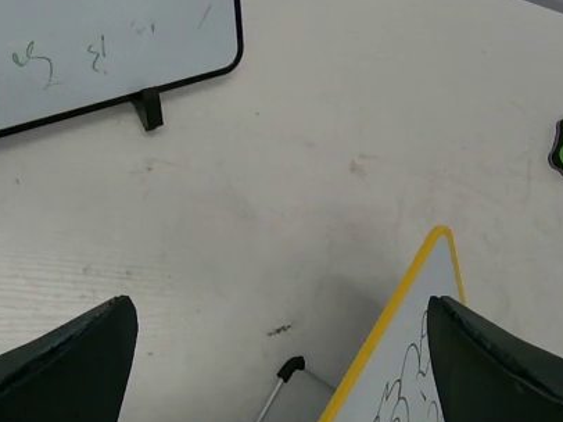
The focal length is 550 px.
Operator: Give me the depth of point 45,172.
A. 0.209 m B. 0.408 m C. 0.798 m
Robot: B.
Operator: From point 175,104, how far is point 50,403?
A. 0.790 m B. 0.388 m
Robot: B.
Operator: What's the range from the camera to point 468,208?
A. 2.252 m B. 0.563 m C. 1.126 m
Robot: B.
Operator: How far does the camera sit from point 10,15?
A. 0.355 m B. 0.203 m C. 0.116 m D. 0.622 m
Robot: A.
Operator: how far is it point 468,208 to point 10,15
A. 0.219 m B. 0.437 m
Robot: B.
Operator: Which of point 542,78 or point 50,403 is the shorter distance from the camera?
A. point 50,403 B. point 542,78
Robot: A.
